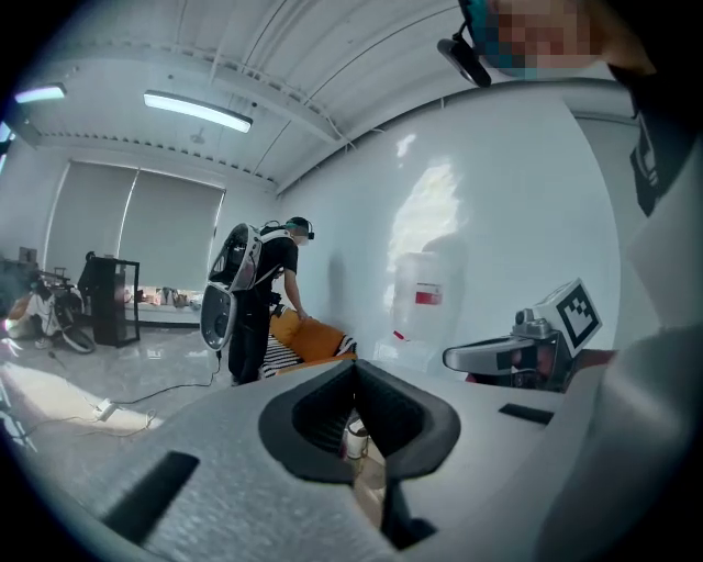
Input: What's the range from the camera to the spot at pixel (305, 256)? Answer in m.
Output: 2.11
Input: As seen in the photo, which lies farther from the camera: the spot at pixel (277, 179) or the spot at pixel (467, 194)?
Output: spot at pixel (277, 179)
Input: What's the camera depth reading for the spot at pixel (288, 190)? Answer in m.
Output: 2.93
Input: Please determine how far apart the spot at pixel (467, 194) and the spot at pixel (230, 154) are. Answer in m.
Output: 3.24
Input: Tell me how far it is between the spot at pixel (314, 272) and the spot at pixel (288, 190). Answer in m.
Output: 2.11
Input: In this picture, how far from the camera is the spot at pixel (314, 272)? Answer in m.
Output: 1.93
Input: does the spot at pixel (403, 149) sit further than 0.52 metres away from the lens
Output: Yes.
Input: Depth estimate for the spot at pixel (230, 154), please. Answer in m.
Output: 1.93
